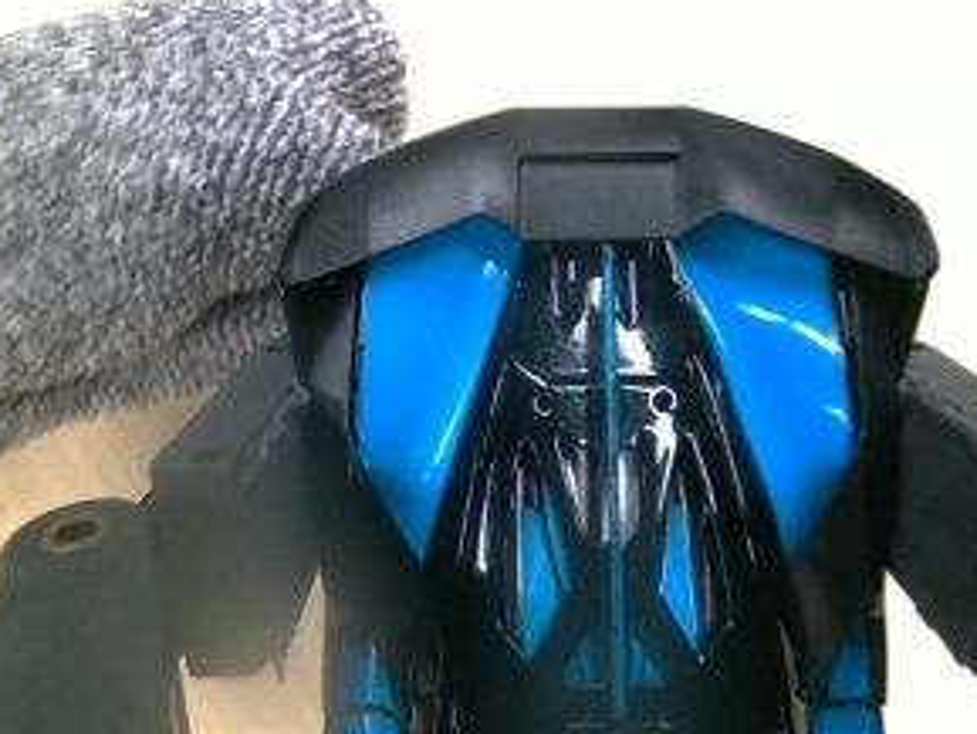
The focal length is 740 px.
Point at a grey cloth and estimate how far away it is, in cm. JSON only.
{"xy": [65, 167], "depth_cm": 10.0}
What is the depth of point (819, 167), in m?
0.073
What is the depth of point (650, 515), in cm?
7.6
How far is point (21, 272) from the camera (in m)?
0.107
